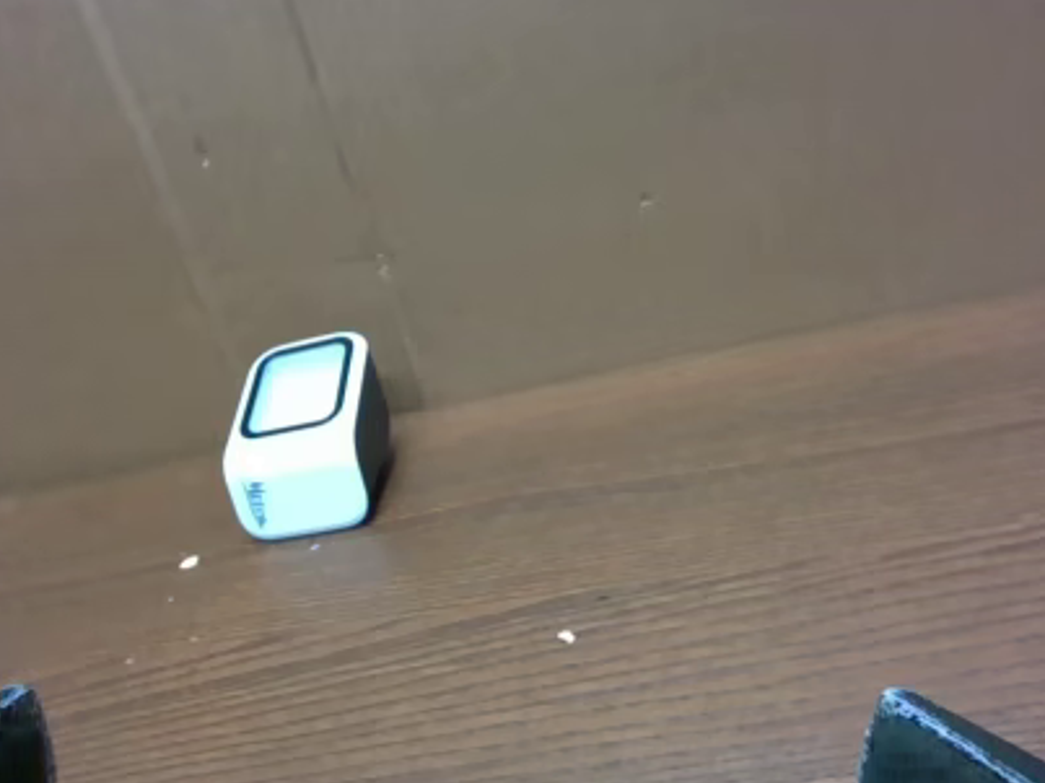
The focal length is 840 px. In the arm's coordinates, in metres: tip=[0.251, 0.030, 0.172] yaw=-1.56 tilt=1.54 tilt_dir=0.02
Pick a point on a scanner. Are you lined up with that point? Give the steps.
Scanner: at (307, 436)
Going straight down, the gripper lands: below the image
Offset right in the image ≈ -0.133 m
Offset up in the image ≈ 0.392 m
Image right, in the arm's axes = (cos(yaw), sin(yaw)) = (cos(-1.56), sin(-1.56)) = (0.011, -1.000)
Image up, in the arm's axes = (-sin(yaw), cos(yaw)) = (1.000, 0.011)
Move = offset right * image right + offset up * image up = -0.133 * (0.011, -1.000) + 0.392 * (1.000, 0.011) = (0.391, 0.137) m
New position = tip + move = (0.251, 0.030) + (0.391, 0.137) = (0.642, 0.167) m
Length of the move = sqrt(0.391^2 + 0.137^2) = 0.414 m
Lined up (within 0.02 m)? 0.414 >= 0.02, so no
